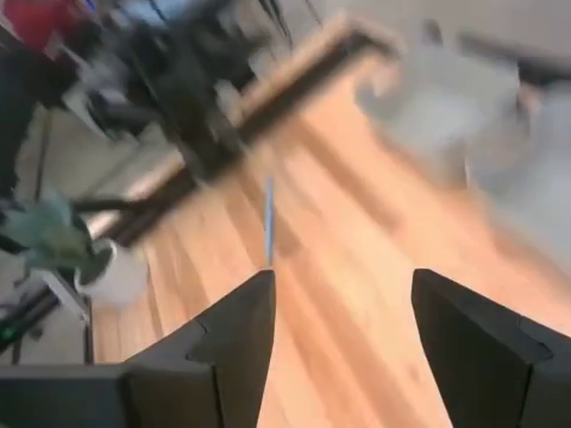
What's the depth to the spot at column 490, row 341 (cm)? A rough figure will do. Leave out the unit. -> 7
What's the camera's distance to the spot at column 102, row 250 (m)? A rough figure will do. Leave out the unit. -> 0.69
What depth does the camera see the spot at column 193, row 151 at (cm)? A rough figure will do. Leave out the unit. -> 74
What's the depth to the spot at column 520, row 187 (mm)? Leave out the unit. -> 408
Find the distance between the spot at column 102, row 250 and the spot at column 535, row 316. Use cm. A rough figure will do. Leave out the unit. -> 65
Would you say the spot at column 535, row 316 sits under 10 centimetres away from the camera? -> No.
